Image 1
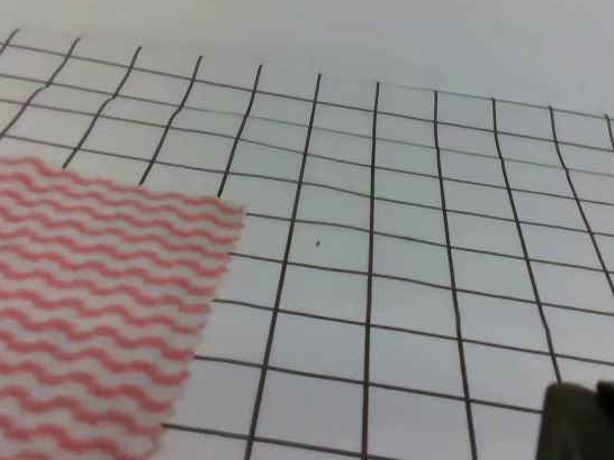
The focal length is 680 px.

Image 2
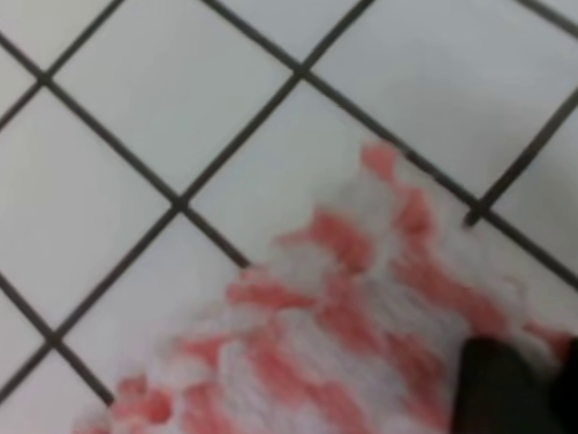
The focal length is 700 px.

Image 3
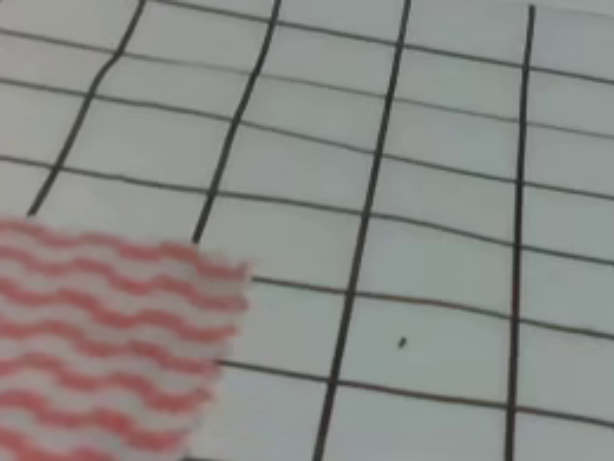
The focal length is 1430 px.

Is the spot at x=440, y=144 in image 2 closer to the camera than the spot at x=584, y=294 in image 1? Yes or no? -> Yes.
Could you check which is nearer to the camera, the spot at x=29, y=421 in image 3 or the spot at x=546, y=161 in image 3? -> The spot at x=29, y=421 in image 3.
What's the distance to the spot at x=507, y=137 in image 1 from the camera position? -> 534 millimeters.
